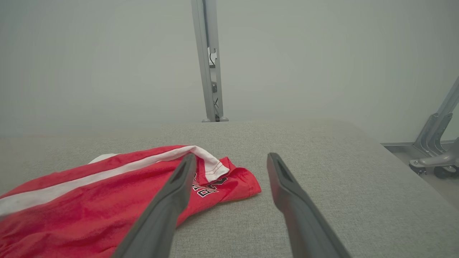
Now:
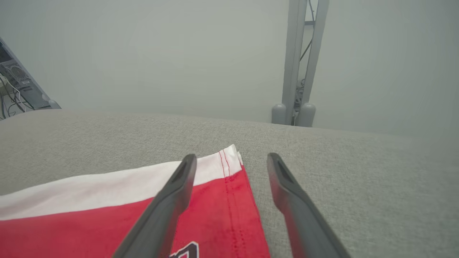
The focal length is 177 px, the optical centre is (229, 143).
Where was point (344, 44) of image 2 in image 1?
[233, 80]
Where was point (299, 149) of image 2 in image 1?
[203, 123]
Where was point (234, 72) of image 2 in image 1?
[172, 99]
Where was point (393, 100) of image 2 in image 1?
[266, 108]
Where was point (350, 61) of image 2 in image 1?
[238, 89]
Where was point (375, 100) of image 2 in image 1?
[258, 109]
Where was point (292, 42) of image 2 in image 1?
[204, 80]
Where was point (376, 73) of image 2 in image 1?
[253, 94]
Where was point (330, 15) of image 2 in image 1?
[222, 65]
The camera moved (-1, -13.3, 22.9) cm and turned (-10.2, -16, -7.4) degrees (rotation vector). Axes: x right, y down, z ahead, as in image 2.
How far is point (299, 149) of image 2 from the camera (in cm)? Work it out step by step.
In image 1: (203, 123)
Lens distortion: small
Corrected for the turn = (203, 123) rotated by (10.2, 16, 7.4) degrees = (258, 90)
Shift in y = 90 - 149 = -59 px
Pixels from centre = 90 - 143 = -53 px
Depth = (focal length * move down - pixels from centre * move ahead) / shift = (177 * (-13.3) - (-53) * 22.9) / (-59) = (-2354.1 - (-1213.7)) / (-59) = -1140.4 / (-59) = 19.3 cm
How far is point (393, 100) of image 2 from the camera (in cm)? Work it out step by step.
In image 1: (266, 108)
Lens distortion: too large to triangulate
Estimated depth ≈ 40.3 cm
